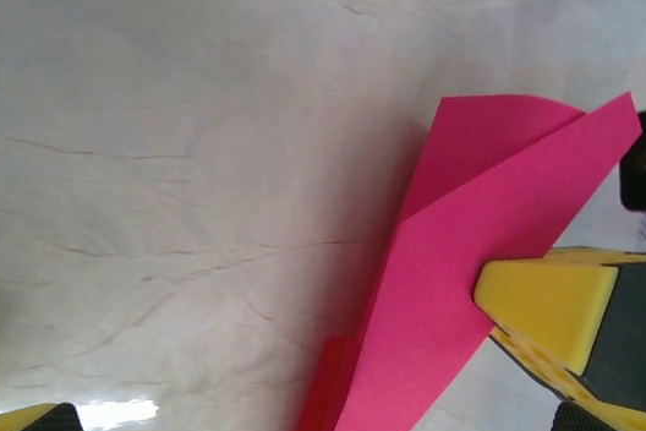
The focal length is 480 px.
Required end-effector translation to the paper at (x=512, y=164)?

66 mm right / 27 mm up / 86 mm forward

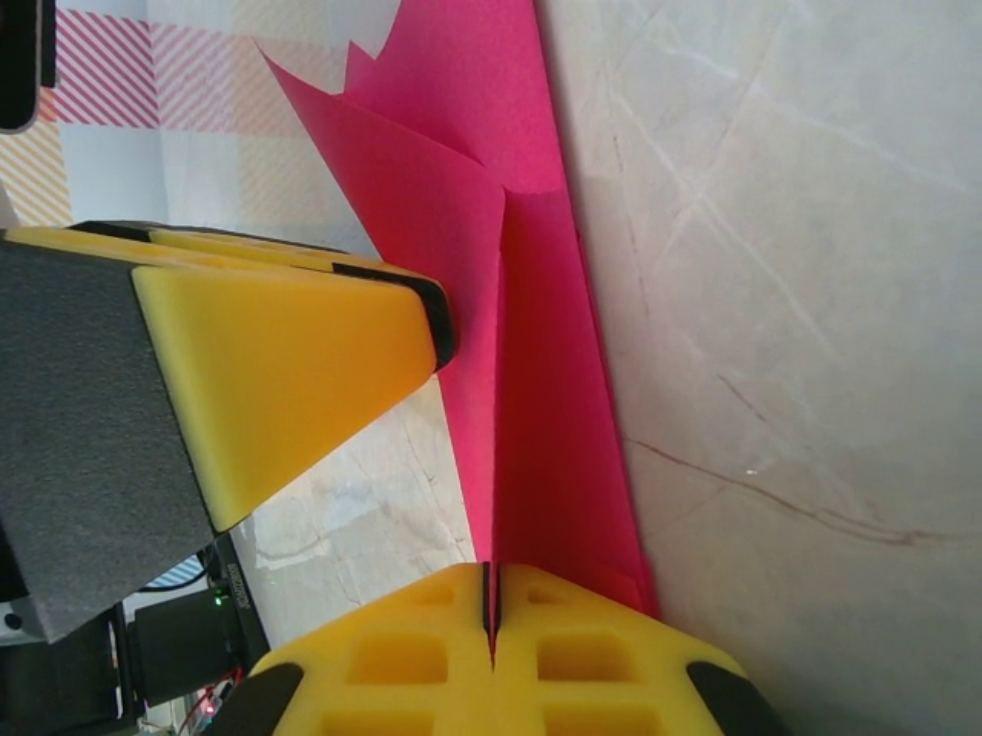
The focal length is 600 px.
Required end-effector translation to the paper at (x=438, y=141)?

9 mm left / 62 mm up / 41 mm forward

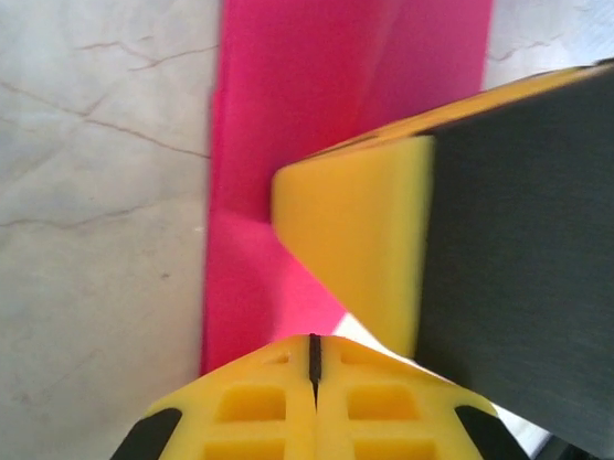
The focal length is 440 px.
Required end-effector translation to the pink paper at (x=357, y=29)?

10 mm right / 63 mm up / 40 mm forward

